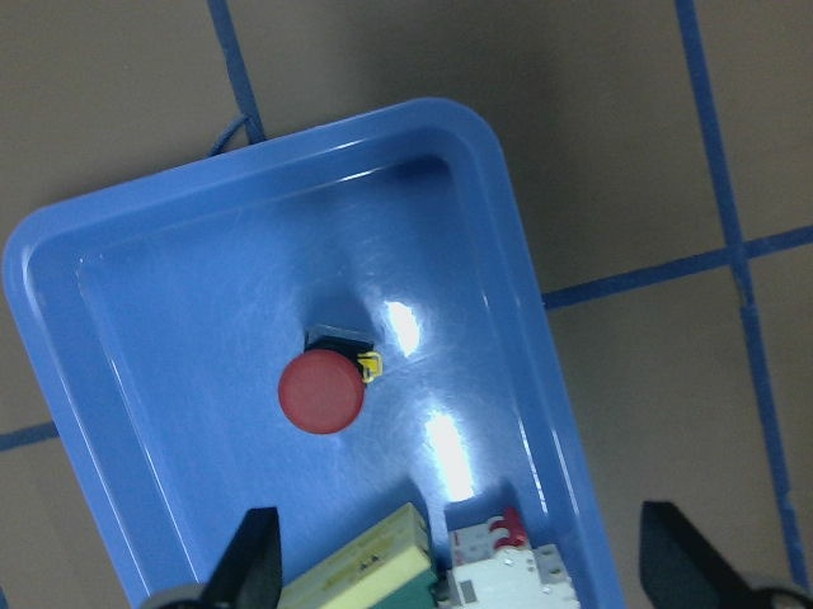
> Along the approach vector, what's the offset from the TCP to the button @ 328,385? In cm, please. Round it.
9cm.
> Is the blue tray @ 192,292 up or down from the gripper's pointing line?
Up.
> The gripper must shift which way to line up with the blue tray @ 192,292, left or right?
Left.
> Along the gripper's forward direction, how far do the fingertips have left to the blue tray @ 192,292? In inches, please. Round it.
7in.
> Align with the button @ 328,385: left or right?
Left.
